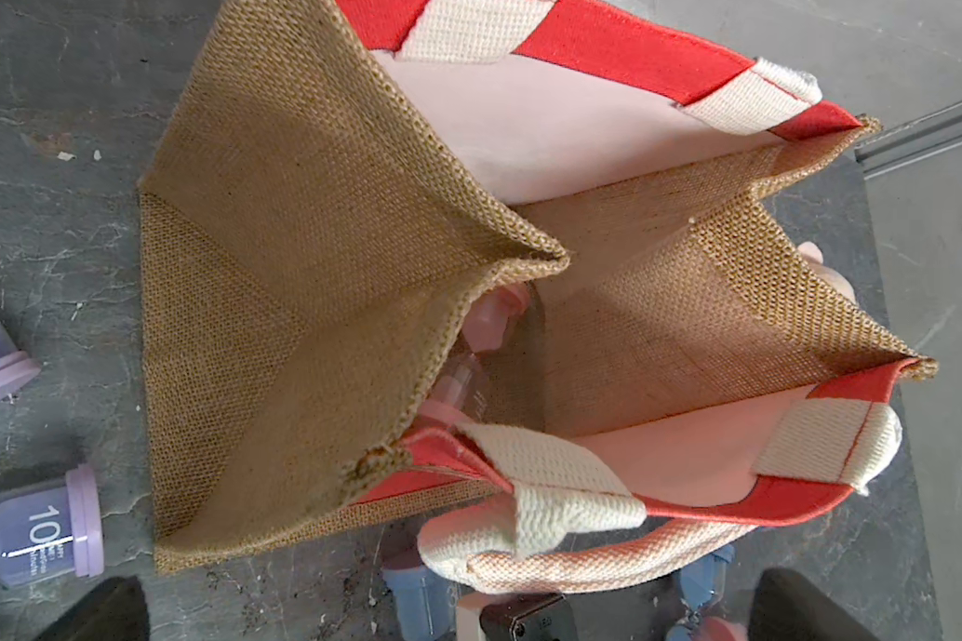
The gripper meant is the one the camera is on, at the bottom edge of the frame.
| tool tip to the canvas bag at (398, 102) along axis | 9.3 cm |
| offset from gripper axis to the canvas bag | Left by 1.2 cm; up by 5.1 cm |
